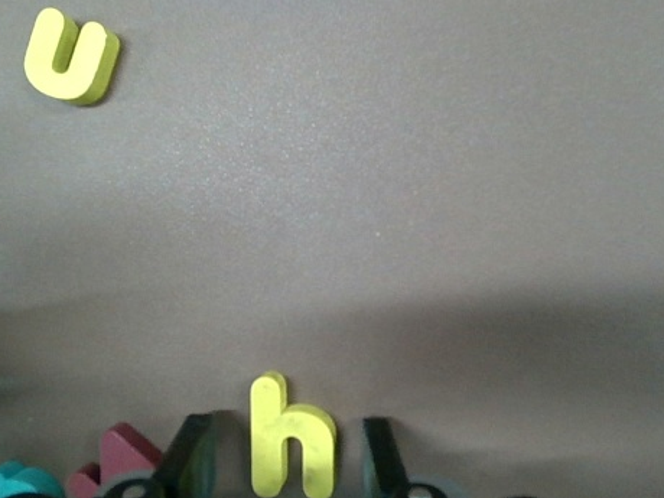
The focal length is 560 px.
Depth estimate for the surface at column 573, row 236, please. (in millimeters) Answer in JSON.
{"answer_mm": 148}

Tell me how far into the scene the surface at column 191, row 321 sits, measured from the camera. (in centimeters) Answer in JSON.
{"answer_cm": 16.5}

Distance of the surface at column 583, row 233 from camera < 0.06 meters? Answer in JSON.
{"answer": false}

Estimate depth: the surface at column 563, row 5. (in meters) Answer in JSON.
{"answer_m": 0.147}

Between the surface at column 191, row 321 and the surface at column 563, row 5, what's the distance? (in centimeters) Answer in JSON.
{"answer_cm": 13.5}

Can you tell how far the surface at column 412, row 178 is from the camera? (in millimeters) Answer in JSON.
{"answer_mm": 154}

